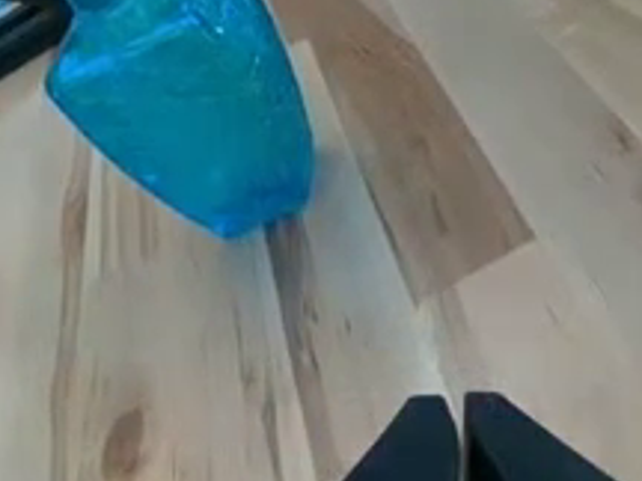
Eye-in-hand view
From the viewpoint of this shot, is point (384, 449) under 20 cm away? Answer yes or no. yes
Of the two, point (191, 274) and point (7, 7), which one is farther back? point (7, 7)
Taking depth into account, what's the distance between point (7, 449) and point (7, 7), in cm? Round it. roughly 49 cm
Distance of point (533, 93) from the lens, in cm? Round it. roughly 35 cm
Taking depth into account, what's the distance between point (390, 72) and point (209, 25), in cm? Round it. roughly 11 cm
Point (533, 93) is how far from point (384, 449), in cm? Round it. roughly 29 cm
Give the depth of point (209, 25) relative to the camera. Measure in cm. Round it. roughly 33 cm
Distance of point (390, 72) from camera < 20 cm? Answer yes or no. no
